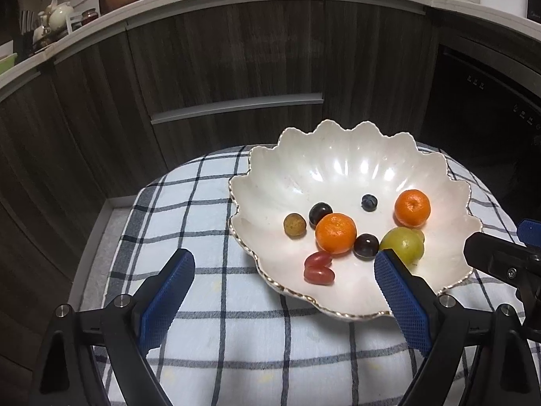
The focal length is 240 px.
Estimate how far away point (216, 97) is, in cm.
69.8
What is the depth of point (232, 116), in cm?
74.4
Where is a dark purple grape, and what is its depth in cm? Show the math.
Pixel: (366, 244)
Edge pixels: (363, 259), (368, 233)
Size in the image = √((368 − 363)² + (259 − 233)²) = 26 px
Actual size ≈ 2.7 cm
Distance = focal length × actual size / size in the image = 240 × 2.7 / 26 = 24.9 cm
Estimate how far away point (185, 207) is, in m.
0.316
